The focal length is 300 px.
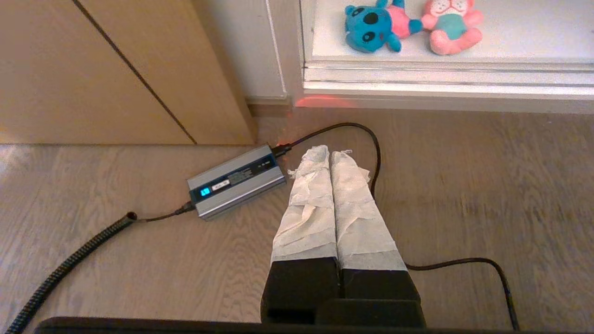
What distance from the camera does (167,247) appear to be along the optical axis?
75.5cm

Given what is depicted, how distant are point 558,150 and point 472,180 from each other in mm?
249

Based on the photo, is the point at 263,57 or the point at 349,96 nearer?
the point at 263,57

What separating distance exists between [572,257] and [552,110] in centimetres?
39.0

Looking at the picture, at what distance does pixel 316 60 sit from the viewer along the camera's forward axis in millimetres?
841

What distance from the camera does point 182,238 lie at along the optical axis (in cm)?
76.0

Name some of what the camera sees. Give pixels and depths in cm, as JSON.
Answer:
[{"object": "charger", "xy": [236, 180], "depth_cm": 75.0}]

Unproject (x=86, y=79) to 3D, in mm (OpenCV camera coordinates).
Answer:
(-404, -177, 580)

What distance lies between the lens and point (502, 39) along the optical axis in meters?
0.812

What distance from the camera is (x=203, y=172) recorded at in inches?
30.06

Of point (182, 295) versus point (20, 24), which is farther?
point (182, 295)

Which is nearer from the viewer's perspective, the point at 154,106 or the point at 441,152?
the point at 154,106

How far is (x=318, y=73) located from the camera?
0.828 meters

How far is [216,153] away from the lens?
0.840 metres

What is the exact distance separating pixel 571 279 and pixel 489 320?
0.687 feet

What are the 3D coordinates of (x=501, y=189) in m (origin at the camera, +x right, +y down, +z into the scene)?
(0.513, 0.046, 0.749)

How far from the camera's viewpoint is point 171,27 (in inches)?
18.04

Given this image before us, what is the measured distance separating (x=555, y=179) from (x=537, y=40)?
1.226ft
